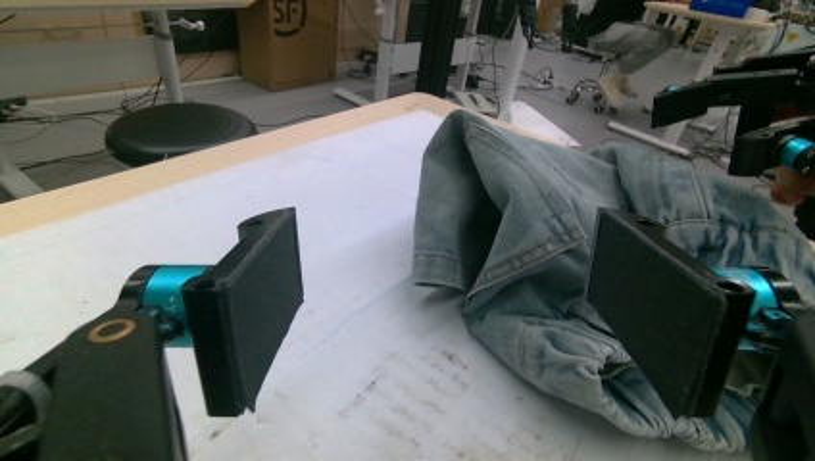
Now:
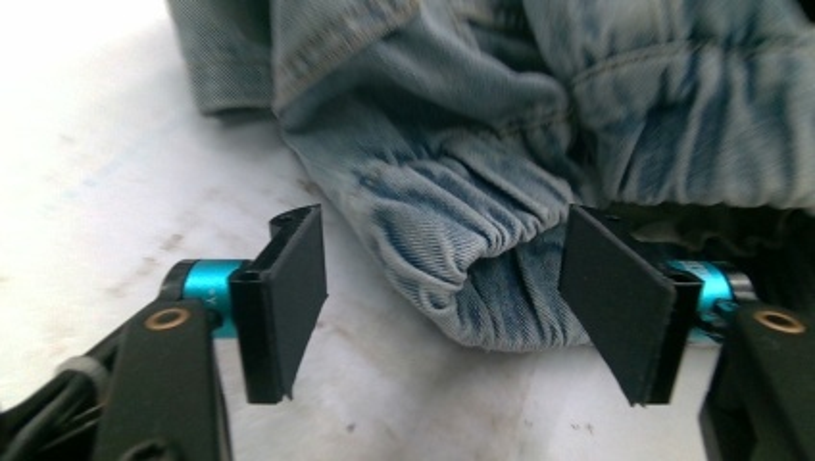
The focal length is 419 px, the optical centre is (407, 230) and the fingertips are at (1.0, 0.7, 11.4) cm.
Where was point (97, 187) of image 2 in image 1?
[326, 344]
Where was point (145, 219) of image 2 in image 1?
[354, 369]
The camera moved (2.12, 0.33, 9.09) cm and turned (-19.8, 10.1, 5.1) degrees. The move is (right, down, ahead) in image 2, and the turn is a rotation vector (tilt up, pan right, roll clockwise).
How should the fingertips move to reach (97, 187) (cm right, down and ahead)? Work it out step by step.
Match in image 1: (326, 344)
Lens distortion: small
With the camera's turn undone = (326, 344) rotated by (19.8, -10.1, -5.1) degrees = (254, 208)
Disparity in x = 254 - 97 = 157 px
Pixels from centre = 254 - 407 = -153 px
Depth = (focal length · move right - pixels from centre · move ahead) / disparity = (419 · 2.12 - (-153) · 9.09) / 157 = (888.28 - (-1390.77)) / 157 = 2279.05 / 157 = 14.5 cm
Right of the camera ≈ -10.9 cm
Down from the camera ≈ -1.5 cm
From the fingertips = (right, down, depth) - fingertips = (-10.9, -1.5, 14.5) - (1.0, 0.7, 11.4) = (-11.9, -2.2, 3.1) cm
Between the fingers? no
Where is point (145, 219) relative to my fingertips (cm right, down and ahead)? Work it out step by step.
Match in image 1: (354, 369)
Lens distortion: small
With the camera's turn undone = (354, 369) rotated by (19.8, -10.1, -5.1) degrees = (287, 229)
Disparity in x = 287 - 145 = 142 px
Pixels from centre = 287 - 407 = -120 px
Depth = (focal length · move right - pixels from centre · move ahead) / disparity = (419 · 2.12 - (-120) · 9.09) / 142 = (888.28 - (-1090.8)) / 142 = 1979.08 / 142 = 13.9 cm
Right of the camera = (x - centre x) · depth / focal length = (145 - 407) · 13.9 / 419 = -8.7 cm
Down from the camera = (y - centre y) · depth / focal length = (219 - 230) · 13.9 / 419 = -0.4 cm
From the fingertips = (right, down, depth) - fingertips = (-8.7, -0.4, 13.9) - (1.0, 0.7, 11.4) = (-9.7, -1.1, 2.5) cm
Between the fingers? no
